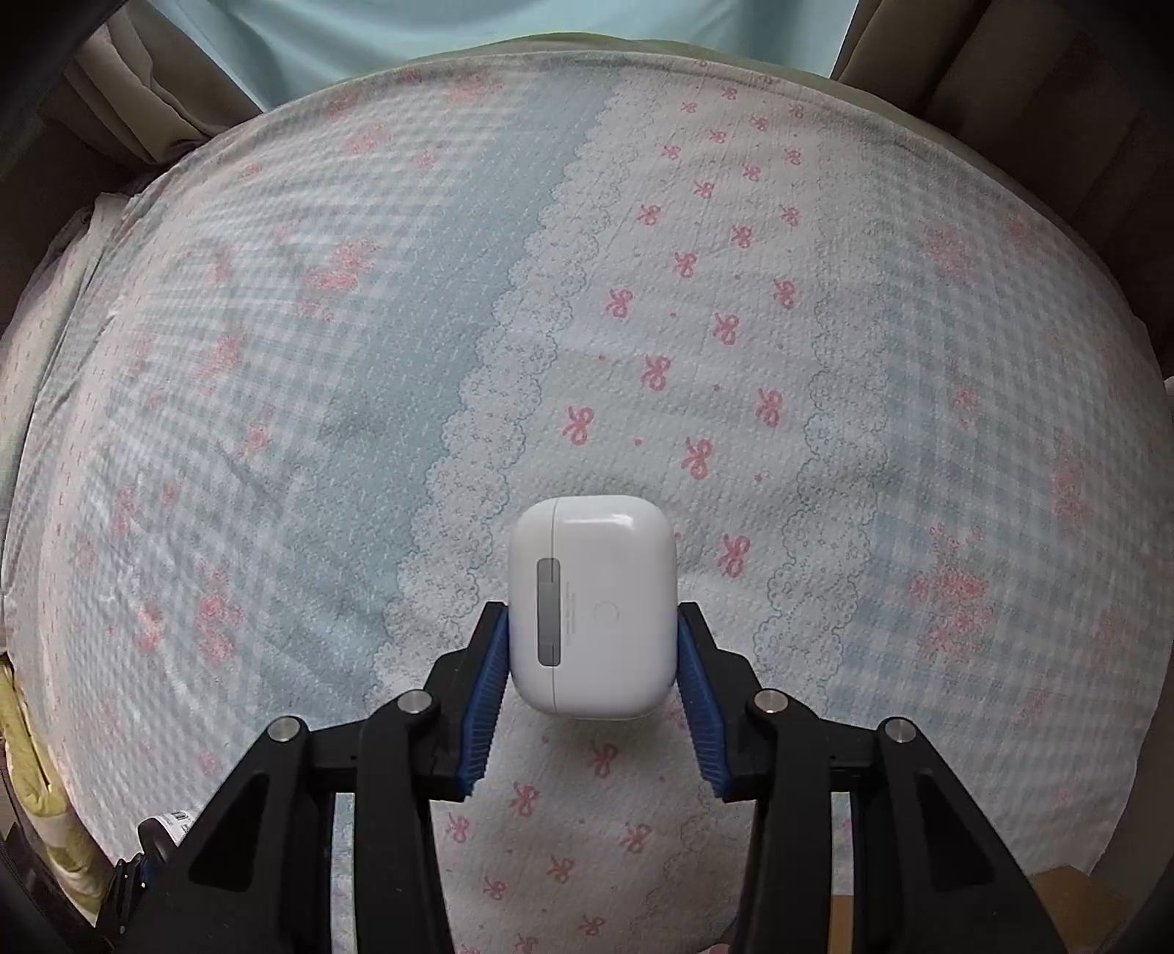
more distant of the cover at x=661, y=294 / the white earbud case at x=593, y=606: the cover
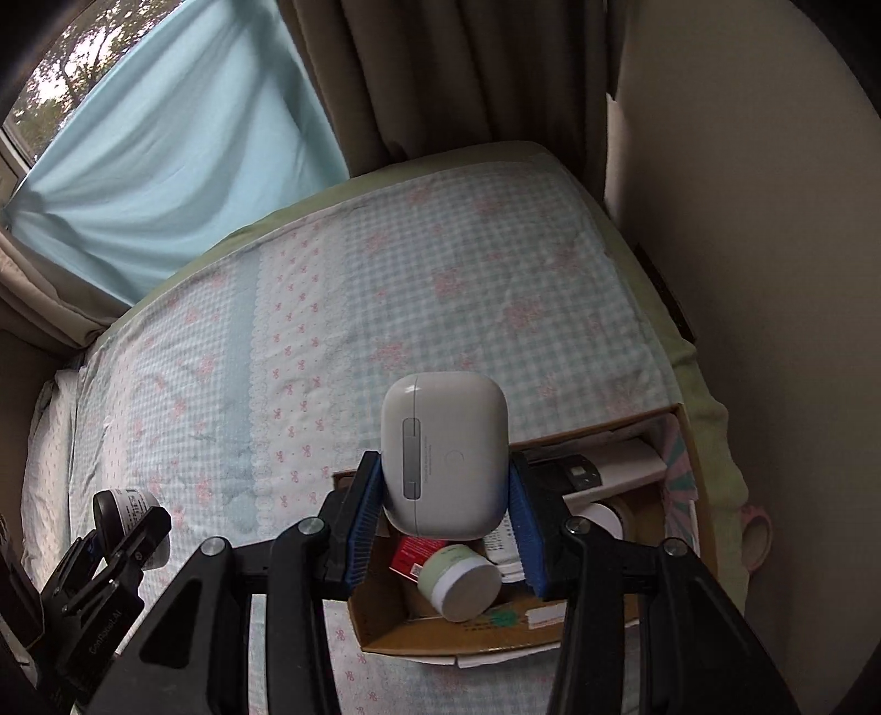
more distant of the pale green jar at x=460, y=581 / the red packet at x=414, y=556: the red packet
